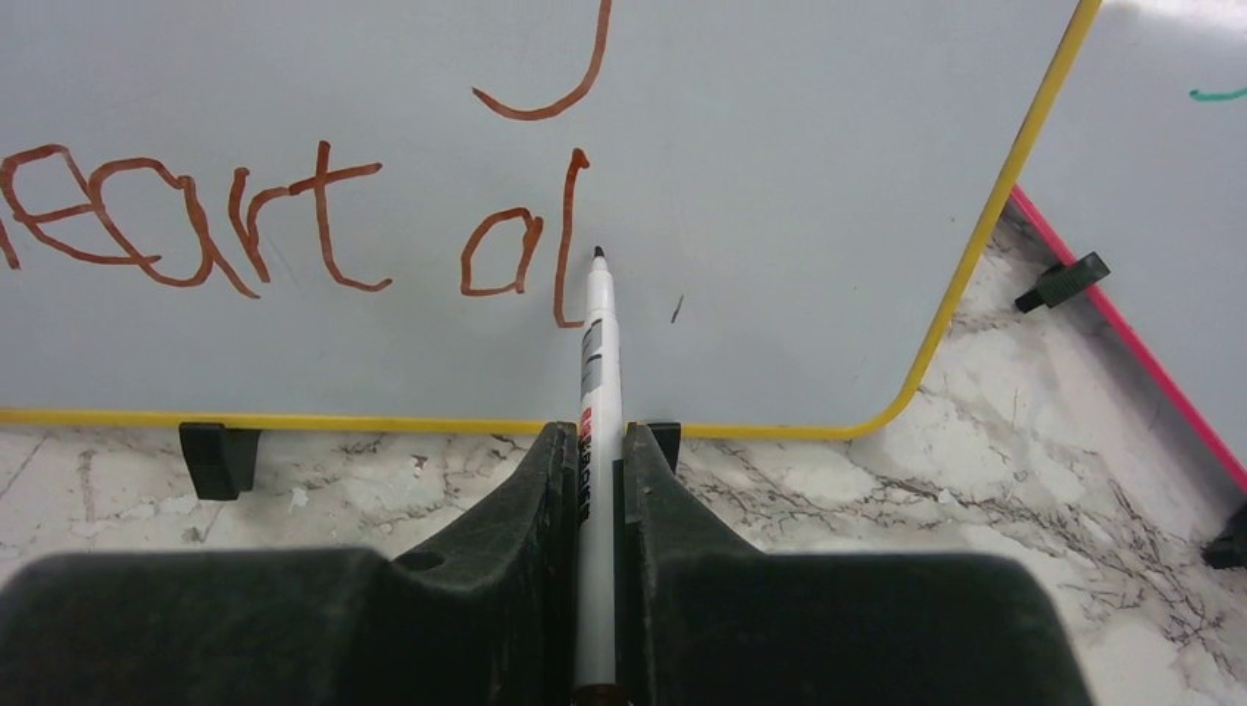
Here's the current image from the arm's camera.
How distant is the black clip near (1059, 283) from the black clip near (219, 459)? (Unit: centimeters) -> My estimate is 37.0 centimeters.
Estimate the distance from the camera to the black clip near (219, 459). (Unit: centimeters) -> Roughly 21.9 centimeters.
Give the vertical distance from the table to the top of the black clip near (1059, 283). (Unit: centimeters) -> Its top is 3.7 centimeters up.
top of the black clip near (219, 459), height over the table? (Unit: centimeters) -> It reaches 3.5 centimeters.
